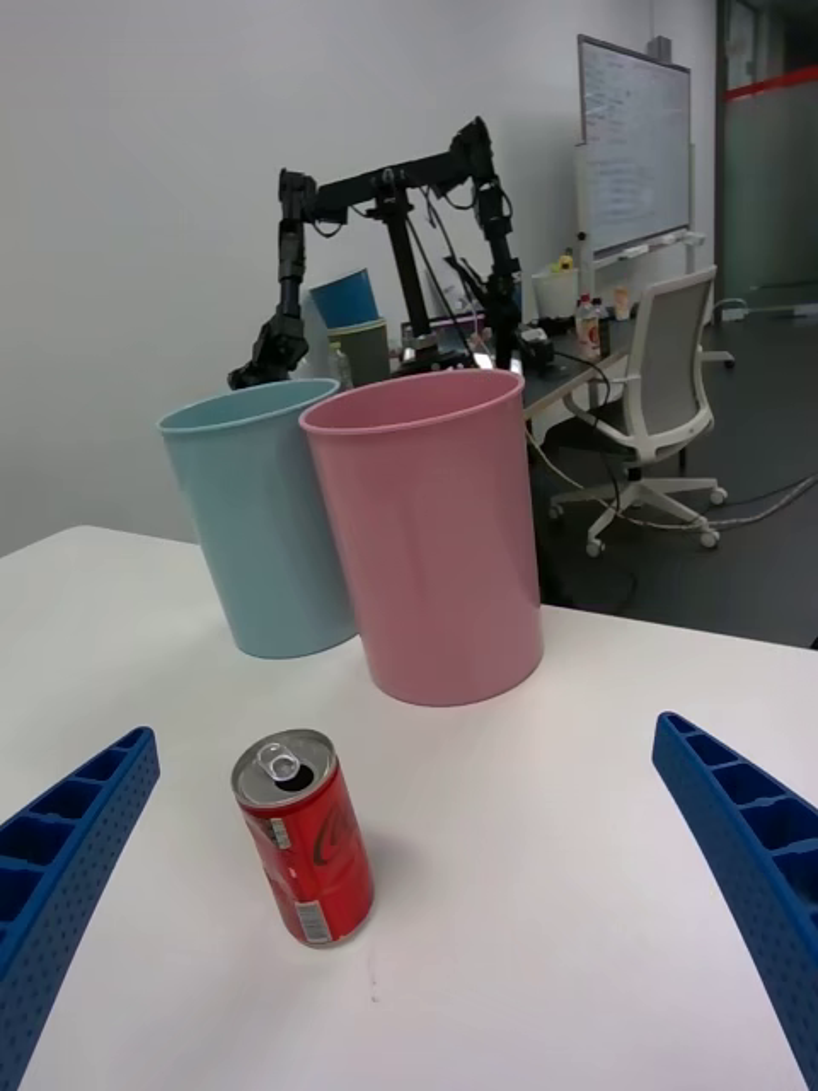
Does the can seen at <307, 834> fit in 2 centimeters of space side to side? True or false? False.
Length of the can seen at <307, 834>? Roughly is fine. Approximately 12 centimeters.
